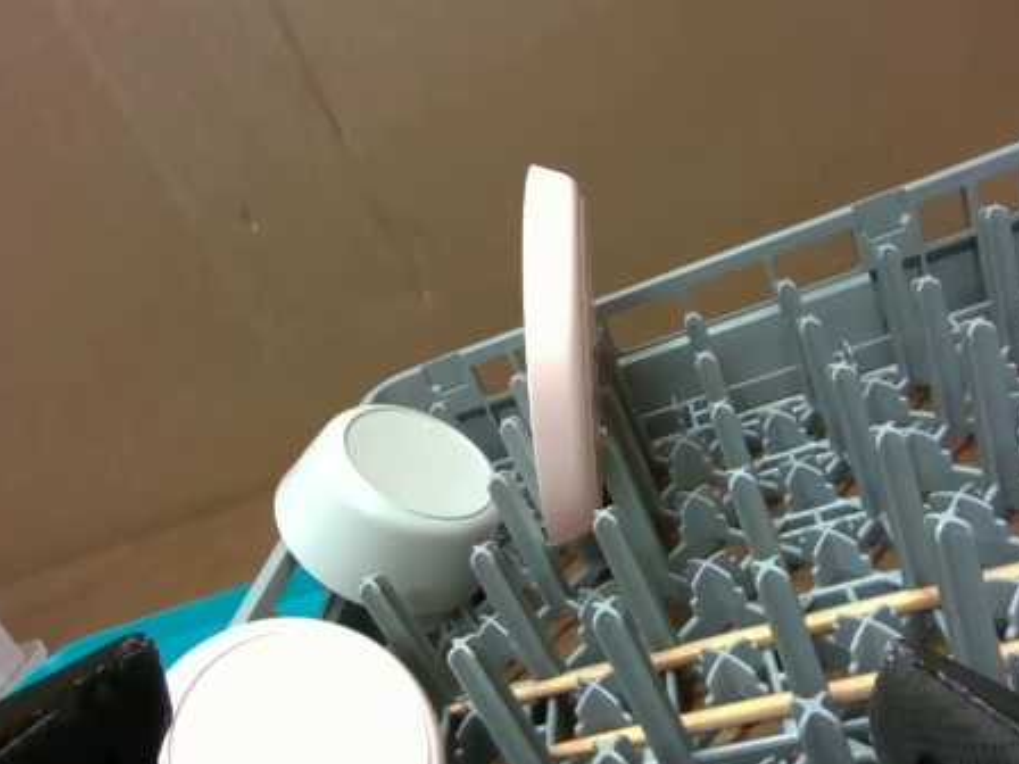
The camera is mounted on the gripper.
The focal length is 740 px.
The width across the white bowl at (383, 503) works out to 0.099 m.
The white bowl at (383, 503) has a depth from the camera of 0.336 m.
